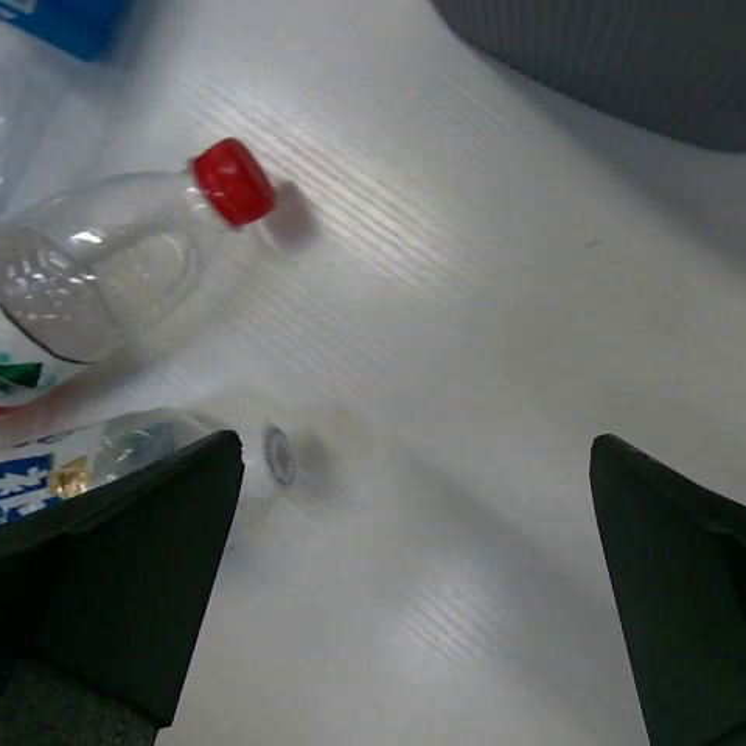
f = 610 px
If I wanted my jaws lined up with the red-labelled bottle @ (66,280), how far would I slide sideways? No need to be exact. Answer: Left by 13 cm.
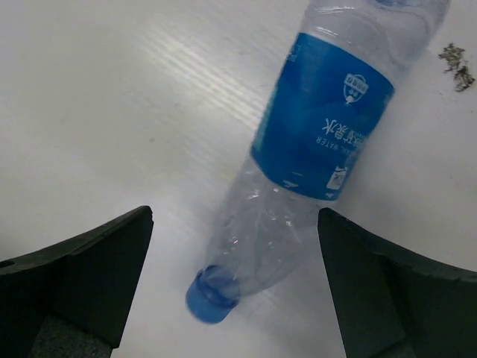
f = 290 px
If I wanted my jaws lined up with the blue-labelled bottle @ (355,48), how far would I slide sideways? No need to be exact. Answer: Right by 5 cm.
